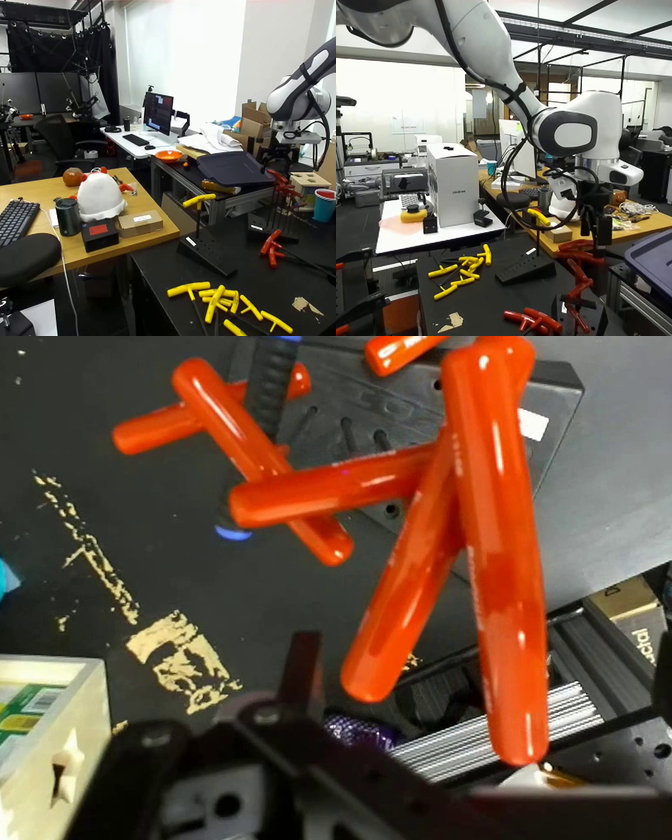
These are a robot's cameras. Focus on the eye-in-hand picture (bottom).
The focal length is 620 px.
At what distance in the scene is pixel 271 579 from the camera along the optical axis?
16.92 inches

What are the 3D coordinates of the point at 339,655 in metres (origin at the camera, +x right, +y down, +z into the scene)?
(0.003, 0.050, 0.450)

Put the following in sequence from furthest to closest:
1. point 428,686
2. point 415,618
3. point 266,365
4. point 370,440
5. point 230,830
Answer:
point 428,686 > point 370,440 > point 266,365 > point 415,618 > point 230,830

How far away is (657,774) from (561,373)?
258mm

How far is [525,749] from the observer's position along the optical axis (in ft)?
0.524

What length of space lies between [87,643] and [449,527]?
1.159 feet

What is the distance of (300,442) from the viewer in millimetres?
380

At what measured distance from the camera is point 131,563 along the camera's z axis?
0.427 metres

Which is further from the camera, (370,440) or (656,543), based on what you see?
(656,543)

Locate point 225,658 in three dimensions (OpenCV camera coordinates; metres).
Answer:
(-0.080, 0.051, 0.451)

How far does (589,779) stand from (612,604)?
0.691 feet

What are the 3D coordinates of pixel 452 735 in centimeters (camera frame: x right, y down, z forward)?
(8.2, 10.4, 43.3)

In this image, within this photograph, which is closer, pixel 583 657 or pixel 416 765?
pixel 416 765

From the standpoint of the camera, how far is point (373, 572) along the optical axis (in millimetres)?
427

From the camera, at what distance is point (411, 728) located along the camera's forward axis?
0.467 meters

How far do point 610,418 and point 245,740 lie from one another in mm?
366

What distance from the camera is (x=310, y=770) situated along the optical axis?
94 mm

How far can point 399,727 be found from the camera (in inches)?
18.45

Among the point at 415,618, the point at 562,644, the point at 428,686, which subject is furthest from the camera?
the point at 562,644

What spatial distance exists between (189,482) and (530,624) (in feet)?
0.995

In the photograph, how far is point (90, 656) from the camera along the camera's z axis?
45.1cm

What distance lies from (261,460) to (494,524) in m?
0.090

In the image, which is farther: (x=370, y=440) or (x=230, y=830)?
(x=370, y=440)
